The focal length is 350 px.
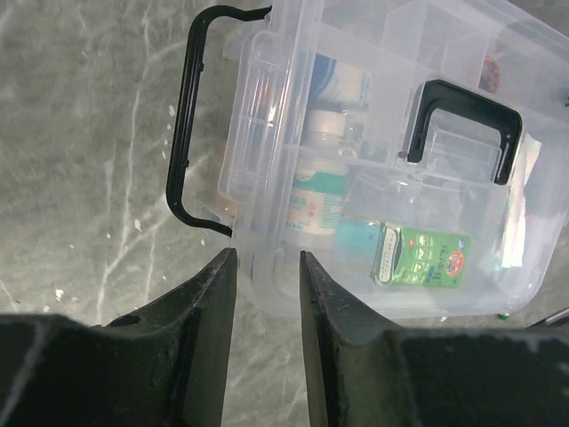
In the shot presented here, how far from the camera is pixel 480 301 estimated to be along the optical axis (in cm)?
21.8

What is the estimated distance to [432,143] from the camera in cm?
16.5

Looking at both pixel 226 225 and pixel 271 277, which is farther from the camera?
pixel 226 225

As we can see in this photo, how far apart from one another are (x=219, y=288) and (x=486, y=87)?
167 mm

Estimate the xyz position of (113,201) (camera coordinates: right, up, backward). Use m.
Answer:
(-0.115, 0.010, -0.234)

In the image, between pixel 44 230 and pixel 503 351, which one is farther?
pixel 44 230

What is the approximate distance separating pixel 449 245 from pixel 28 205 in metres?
0.253

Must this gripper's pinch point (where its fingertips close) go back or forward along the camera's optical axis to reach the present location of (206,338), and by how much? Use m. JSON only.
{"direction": "back", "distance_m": 0.070}

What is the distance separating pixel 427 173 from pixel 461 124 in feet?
0.098

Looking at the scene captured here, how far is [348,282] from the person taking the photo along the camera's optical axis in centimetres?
17.1

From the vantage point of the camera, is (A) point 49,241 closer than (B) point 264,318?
Yes

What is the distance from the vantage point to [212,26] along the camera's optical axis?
238mm

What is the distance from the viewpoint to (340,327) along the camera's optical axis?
0.229ft

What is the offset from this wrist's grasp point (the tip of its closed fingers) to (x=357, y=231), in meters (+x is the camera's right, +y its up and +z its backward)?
(0.035, 0.011, -0.019)

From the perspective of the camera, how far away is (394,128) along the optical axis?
15.7 cm

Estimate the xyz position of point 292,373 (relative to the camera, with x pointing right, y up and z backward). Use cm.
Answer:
(0.9, -14.9, -32.9)

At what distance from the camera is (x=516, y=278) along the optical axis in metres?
0.230

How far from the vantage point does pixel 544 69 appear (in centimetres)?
19.2

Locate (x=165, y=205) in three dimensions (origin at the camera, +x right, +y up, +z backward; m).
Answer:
(-0.085, 0.008, -0.249)

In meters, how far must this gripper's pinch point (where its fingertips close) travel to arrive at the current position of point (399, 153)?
0.072

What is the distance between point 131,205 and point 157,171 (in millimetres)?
30

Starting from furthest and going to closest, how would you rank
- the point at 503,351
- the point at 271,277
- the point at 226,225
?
the point at 226,225 → the point at 271,277 → the point at 503,351

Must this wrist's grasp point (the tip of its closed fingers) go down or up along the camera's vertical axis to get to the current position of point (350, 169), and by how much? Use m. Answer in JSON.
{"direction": "up", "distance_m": 0.040}

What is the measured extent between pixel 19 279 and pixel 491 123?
29.4cm

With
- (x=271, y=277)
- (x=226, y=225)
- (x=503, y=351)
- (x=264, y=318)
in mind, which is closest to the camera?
(x=503, y=351)

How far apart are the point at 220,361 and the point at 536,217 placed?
0.718 ft

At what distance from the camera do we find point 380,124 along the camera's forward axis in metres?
0.156
